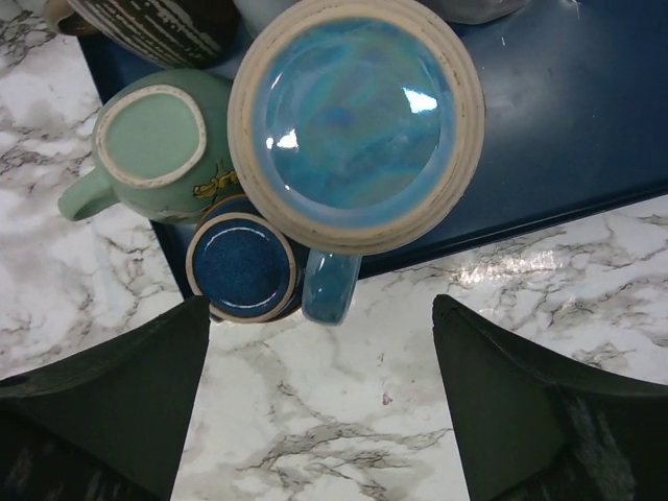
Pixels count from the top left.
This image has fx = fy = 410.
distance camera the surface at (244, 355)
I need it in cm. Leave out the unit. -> 27.9
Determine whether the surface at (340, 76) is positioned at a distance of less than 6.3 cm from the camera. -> No
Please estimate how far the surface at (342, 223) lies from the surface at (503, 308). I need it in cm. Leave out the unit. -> 16.0
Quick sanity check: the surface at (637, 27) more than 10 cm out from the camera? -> Yes
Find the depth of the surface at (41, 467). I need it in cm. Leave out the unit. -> 6.5
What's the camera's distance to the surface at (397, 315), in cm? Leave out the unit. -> 26.0
